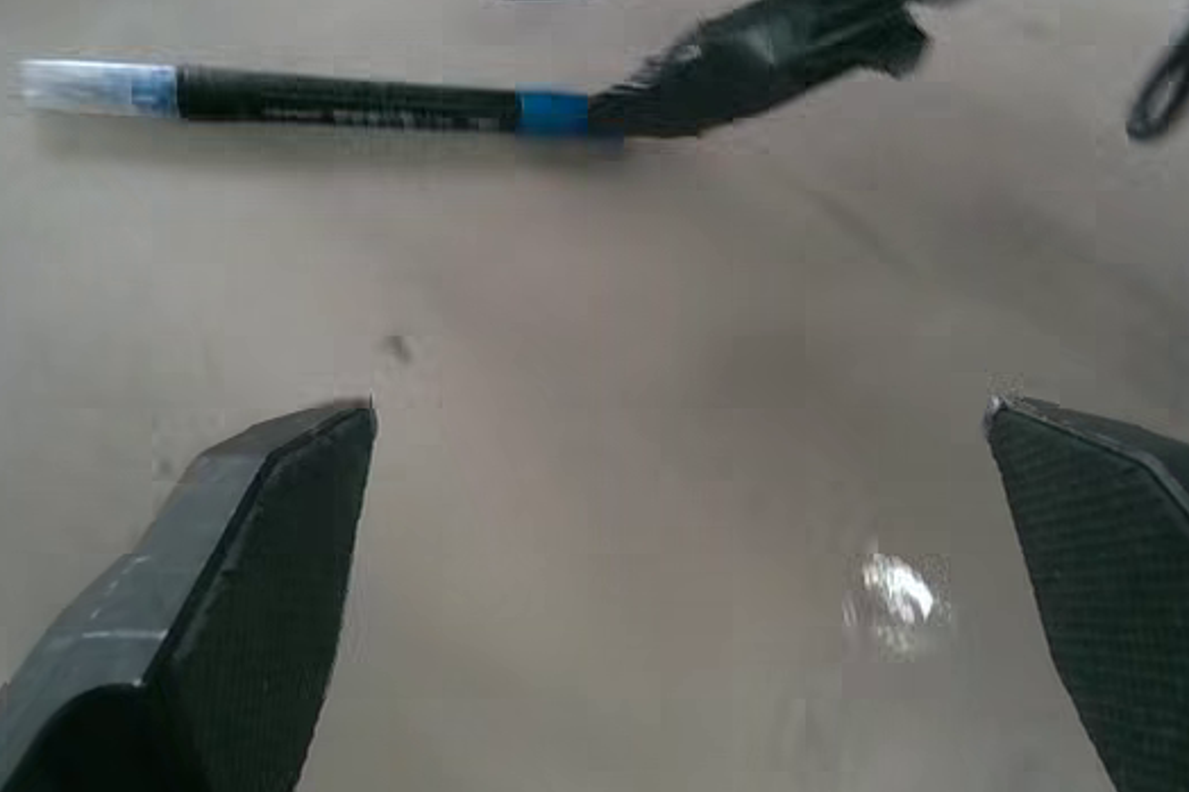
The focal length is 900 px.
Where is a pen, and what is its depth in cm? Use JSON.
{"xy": [196, 94], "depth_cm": 21.1}
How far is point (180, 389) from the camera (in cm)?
17.7
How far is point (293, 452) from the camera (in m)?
0.080
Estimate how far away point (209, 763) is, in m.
0.062
